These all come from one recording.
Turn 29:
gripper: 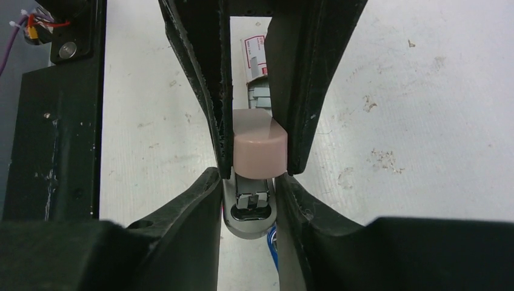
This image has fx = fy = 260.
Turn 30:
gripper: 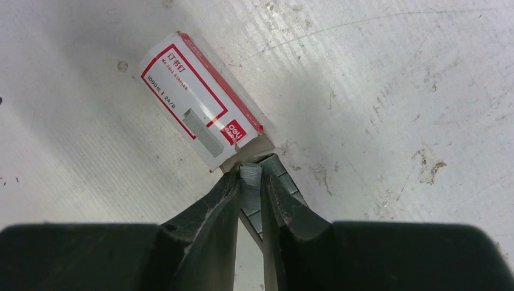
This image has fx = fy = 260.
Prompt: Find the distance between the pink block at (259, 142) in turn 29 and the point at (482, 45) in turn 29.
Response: approx. 35.7 cm

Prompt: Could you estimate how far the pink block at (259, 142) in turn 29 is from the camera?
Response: approx. 9.5 cm

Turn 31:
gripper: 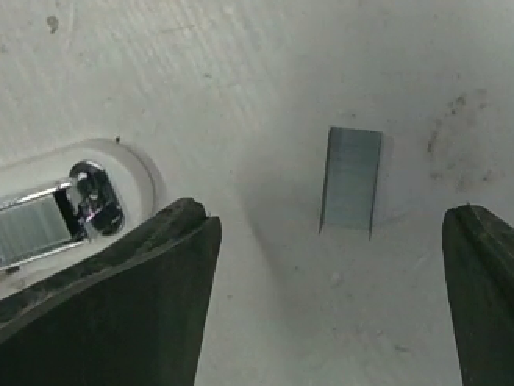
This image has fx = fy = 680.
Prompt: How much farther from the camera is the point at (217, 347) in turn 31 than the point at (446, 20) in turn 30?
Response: 6.0 cm

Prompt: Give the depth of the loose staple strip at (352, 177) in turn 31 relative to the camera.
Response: approx. 16.6 cm

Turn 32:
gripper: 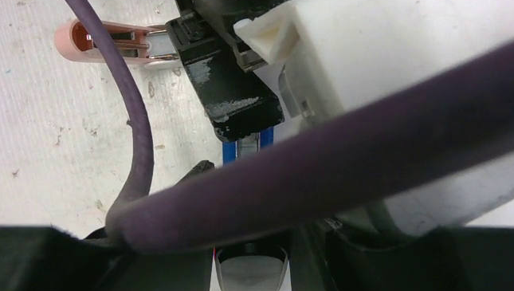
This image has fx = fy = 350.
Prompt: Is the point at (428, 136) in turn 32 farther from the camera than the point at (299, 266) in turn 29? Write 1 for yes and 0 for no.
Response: 0

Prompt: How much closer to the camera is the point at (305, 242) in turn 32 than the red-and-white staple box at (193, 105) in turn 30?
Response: 3.9 cm

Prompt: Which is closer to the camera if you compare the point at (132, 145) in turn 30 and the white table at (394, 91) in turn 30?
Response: the white table at (394, 91) in turn 30

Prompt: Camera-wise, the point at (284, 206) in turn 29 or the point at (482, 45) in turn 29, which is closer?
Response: the point at (284, 206) in turn 29

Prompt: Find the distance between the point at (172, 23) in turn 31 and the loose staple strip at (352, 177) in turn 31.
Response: approx. 5.7 cm

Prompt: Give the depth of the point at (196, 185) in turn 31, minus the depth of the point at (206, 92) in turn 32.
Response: 5.6 cm

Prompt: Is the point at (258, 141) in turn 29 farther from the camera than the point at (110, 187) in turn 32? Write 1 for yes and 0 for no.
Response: 0

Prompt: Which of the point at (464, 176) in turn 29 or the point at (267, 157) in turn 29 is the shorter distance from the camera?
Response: the point at (267, 157) in turn 29

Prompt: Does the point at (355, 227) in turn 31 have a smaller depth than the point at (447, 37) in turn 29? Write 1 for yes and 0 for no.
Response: 1

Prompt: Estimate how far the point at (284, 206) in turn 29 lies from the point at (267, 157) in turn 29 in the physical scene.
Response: approx. 3.1 cm

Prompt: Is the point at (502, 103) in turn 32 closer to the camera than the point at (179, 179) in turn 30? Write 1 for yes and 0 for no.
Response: 1

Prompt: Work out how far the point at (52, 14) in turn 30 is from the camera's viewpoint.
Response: approx. 15.6 cm

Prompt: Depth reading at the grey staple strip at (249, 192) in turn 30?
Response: approx. 14.5 cm

